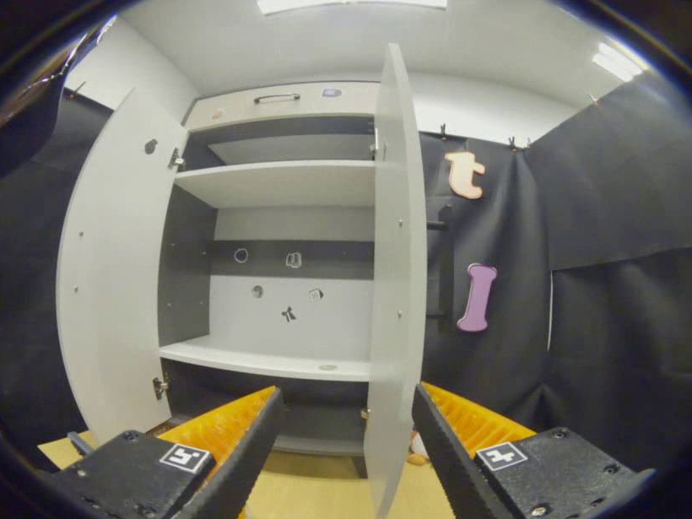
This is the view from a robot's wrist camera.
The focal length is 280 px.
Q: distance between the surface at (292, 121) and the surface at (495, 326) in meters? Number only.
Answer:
1.036
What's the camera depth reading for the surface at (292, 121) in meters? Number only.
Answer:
0.552
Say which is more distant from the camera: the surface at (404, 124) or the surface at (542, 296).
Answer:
surface at (542, 296)
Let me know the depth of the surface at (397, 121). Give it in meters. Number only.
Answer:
0.288
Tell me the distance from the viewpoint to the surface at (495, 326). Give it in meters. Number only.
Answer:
0.914
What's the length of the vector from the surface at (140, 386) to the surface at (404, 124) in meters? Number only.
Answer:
0.689
